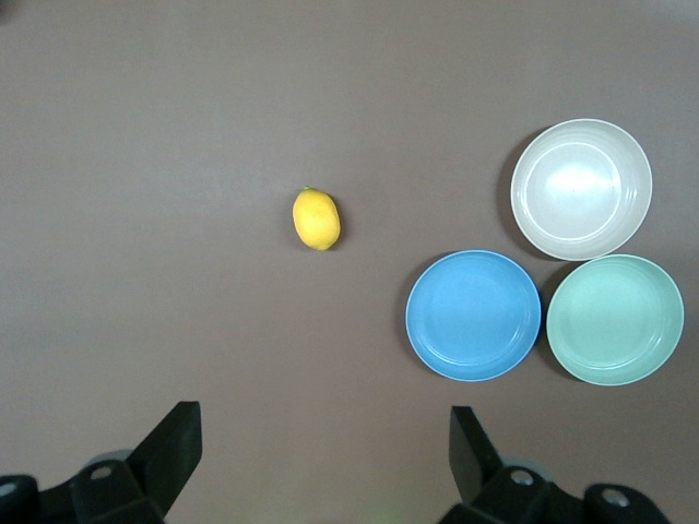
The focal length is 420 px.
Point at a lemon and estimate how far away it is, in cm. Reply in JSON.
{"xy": [317, 218], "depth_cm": 57.2}
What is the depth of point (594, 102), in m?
0.600
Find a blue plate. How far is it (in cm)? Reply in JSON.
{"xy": [474, 305], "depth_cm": 63.5}
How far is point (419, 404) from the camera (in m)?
0.665
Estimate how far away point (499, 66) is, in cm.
59.8
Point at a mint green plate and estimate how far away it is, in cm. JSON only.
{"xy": [615, 319], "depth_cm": 62.7}
